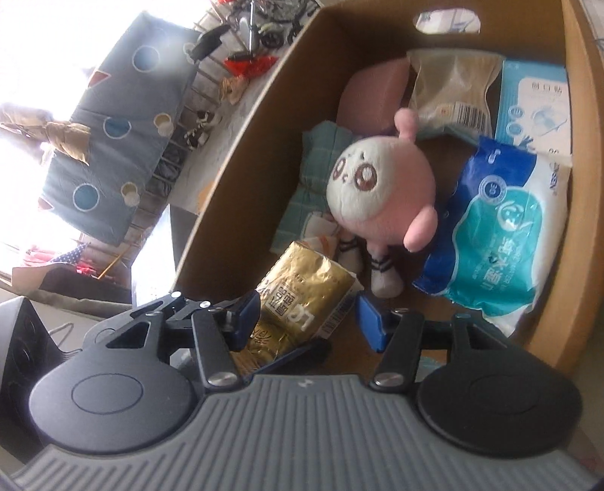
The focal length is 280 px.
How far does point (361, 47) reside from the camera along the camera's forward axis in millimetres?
334

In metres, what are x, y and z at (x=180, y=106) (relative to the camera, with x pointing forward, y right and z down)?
(1.985, -1.038, -1.016)

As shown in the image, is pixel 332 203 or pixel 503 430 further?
pixel 332 203

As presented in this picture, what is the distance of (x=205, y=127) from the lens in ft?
6.704

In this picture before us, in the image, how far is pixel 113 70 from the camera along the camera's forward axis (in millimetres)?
1514

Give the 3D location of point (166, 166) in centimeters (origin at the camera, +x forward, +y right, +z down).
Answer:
(212.5, -118.5, -54.1)

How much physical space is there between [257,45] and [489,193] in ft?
6.060

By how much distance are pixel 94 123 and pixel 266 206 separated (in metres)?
2.165

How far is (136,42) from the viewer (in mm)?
1533

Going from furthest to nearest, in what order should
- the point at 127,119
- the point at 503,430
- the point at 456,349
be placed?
the point at 127,119 → the point at 456,349 → the point at 503,430

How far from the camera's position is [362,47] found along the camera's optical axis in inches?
13.17

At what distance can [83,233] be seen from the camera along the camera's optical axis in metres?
1.863

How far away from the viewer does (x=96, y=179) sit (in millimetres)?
1729

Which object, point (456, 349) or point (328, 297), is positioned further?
point (328, 297)

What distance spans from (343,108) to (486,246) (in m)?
0.246

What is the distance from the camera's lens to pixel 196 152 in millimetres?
2135

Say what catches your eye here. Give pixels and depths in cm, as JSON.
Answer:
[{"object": "box", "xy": [241, 188], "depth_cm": 28.7}, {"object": "green towel", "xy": [302, 204], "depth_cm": 29.7}, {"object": "pink cushion", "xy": [373, 94], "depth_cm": 29.3}, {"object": "pink-and-white plush doll", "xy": [373, 192], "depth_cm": 21.1}, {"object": "gold pack", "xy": [302, 295], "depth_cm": 12.9}, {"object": "blue wipes pack", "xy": [502, 234], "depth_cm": 15.8}]

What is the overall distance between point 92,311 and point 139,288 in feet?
1.619
